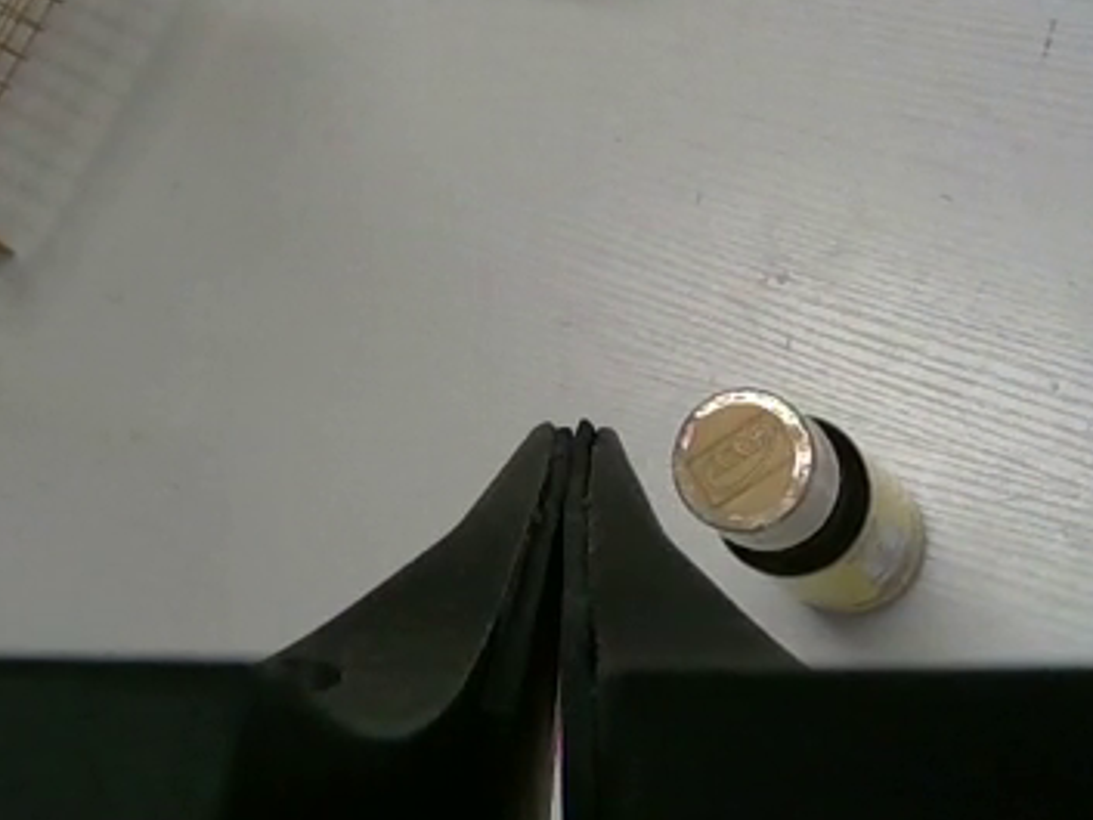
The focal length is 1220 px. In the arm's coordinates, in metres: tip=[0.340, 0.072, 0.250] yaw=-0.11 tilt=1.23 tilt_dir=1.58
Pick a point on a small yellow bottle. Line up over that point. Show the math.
Small yellow bottle: pixel (800, 502)
Where the gripper would land: (771, 574)
Error right in the image ≈ 0.013 m
Error up in the image ≈ 0.008 m
Image right, in the arm's axes = (cos(yaw), sin(yaw)) = (cos(-0.11), sin(-0.11)) = (0.994, -0.110)
Image up, in the arm's axes = (-sin(yaw), cos(yaw)) = (0.110, 0.994)
Move = error right × image right + error up × image up = 0.013 × (0.994, -0.110) + 0.008 × (0.110, 0.994) = (0.014, 0.007) m
Goal = tip + move = (0.340, 0.072) + (0.014, 0.007) = (0.354, 0.079) m
Distance to move = √(0.014² + 0.007²) = 0.016 m
Lined up already (within 0.02 m)? 0.016 < 0.02, so yes
